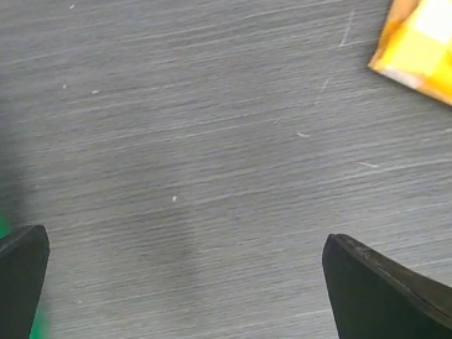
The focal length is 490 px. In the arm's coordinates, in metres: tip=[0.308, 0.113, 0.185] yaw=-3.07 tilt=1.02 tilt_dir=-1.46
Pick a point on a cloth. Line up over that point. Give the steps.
Cloth: at (430, 51)
Going straight down, the gripper lands at: (199, 251)
Gap right in the image ≈ 0.143 m
Gap up in the image ≈ 0.123 m
Image right, in the arm's axes = (cos(yaw), sin(yaw)) = (cos(-3.07), sin(-3.07)) = (-0.997, -0.072)
Image up, in the arm's axes = (-sin(yaw), cos(yaw)) = (0.072, -0.997)
Move = gap right · image right + gap up · image up = 0.143 · (-0.997, -0.072) + 0.123 · (0.072, -0.997) = (-0.134, -0.133) m
New position = tip + move = (0.308, 0.113) + (-0.134, -0.133) = (0.174, -0.020) m
Length of the move = √((-0.134)² + (-0.133)²) = 0.189 m
Lined up before the move (within 0.02 m)? 0.189 ≥ 0.02, so no
